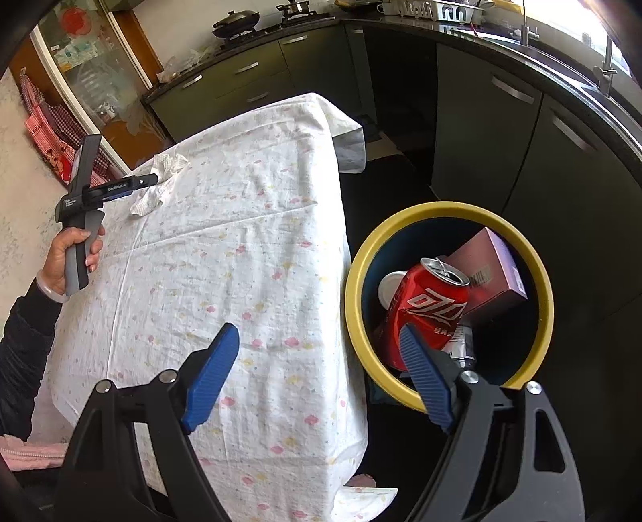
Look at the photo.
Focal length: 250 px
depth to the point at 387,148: 49.5 inches
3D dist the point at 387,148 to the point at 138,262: 52.8 inches
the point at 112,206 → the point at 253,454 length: 22.3 inches
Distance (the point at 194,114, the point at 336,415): 65.9 inches
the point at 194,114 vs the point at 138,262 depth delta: 36.2 inches
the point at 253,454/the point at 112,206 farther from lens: the point at 112,206
